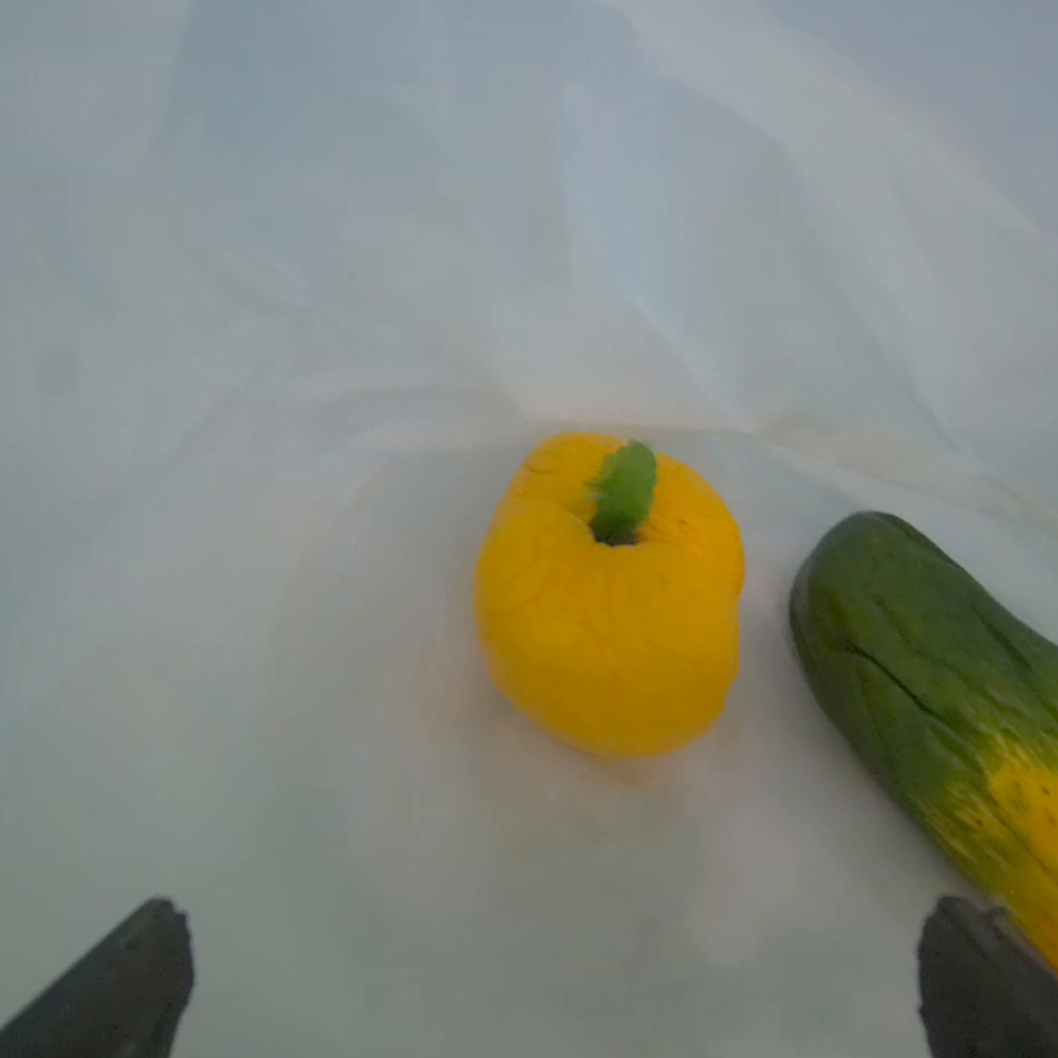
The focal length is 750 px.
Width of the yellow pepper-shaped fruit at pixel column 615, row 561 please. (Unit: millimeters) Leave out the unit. 58
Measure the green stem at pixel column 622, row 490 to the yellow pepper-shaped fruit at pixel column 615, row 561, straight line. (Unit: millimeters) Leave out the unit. 15
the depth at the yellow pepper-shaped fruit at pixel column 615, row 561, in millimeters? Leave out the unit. 168
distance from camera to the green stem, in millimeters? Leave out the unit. 172
